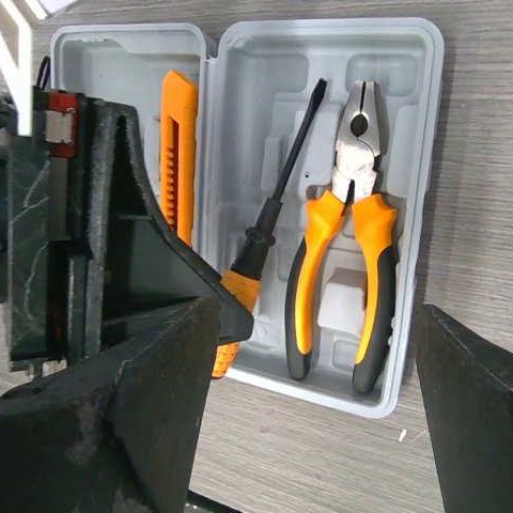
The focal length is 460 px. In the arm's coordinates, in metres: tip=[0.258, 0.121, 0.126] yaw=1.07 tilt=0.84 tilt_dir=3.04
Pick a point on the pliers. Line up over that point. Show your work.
Pliers: at (357, 144)
Where the gripper would land: (390, 271)
Gap right in the image ≈ -0.018 m
Gap up in the image ≈ 0.063 m
Image right, in the arm's axes = (cos(yaw), sin(yaw)) = (cos(1.07), sin(1.07)) = (0.480, 0.877)
Image up, in the arm's axes = (-sin(yaw), cos(yaw)) = (-0.877, 0.480)
Move = gap right × image right + gap up × image up = -0.018 × (0.480, 0.877) + 0.063 × (-0.877, 0.480) = (-0.064, 0.014) m
Target = tip + move = (0.258, 0.121) + (-0.064, 0.014) = (0.194, 0.135) m
Length of the move = √((-0.064)² + 0.014²) = 0.066 m
Already lined up (within 0.02 m)? 0.066 ≥ 0.02, so no
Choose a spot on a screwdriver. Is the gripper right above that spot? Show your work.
Screwdriver: at (241, 280)
Where the gripper would land: (390, 271)
Gap right in the image ≈ -0.072 m
Gap up in the image ≈ -0.006 m
Image right, in the arm's axes = (cos(yaw), sin(yaw)) = (cos(1.07), sin(1.07)) = (0.480, 0.877)
Image up, in the arm's axes = (-sin(yaw), cos(yaw)) = (-0.877, 0.480)
Move = gap right × image right + gap up × image up = -0.072 × (0.480, 0.877) + (-0.006) × (-0.877, 0.480) = (-0.029, -0.066) m
Target = tip + move = (0.258, 0.121) + (-0.029, -0.066) = (0.229, 0.055) m
Length of the move = √((-0.029)² + (-0.066)²) = 0.072 m
Lined up (within 0.02 m)? 0.072 ≥ 0.02, so no
